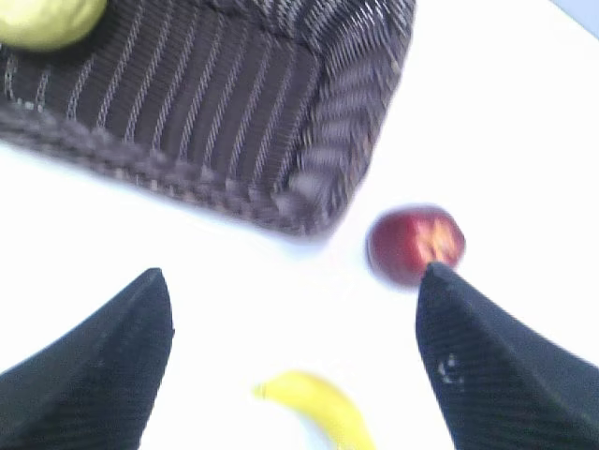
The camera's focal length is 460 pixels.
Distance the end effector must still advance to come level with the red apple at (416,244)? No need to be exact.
18 cm
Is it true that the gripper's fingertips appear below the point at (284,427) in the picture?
no
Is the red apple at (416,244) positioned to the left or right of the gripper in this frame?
right
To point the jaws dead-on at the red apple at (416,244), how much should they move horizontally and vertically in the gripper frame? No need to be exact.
right by 9 cm / down by 8 cm
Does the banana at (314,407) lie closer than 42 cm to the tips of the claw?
yes
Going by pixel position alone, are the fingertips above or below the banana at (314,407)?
above
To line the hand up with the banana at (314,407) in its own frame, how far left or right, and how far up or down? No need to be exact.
right by 2 cm / down by 22 cm
